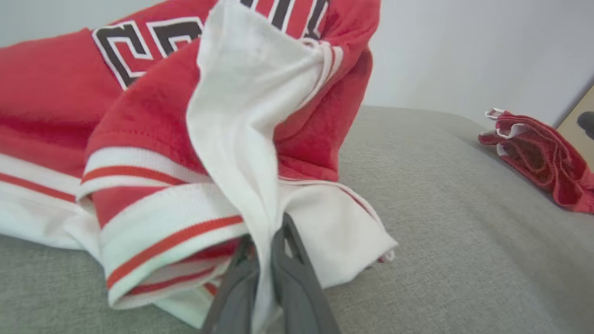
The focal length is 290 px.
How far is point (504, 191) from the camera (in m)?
0.280
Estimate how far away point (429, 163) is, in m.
0.294
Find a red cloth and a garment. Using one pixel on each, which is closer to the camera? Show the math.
Red cloth: pixel (539, 153), depth ~ 31.0 cm
Garment: pixel (42, 153), depth ~ 12.6 cm
Compare the depths: 12.6 < 31.0
Closer: garment
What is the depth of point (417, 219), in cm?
21.4
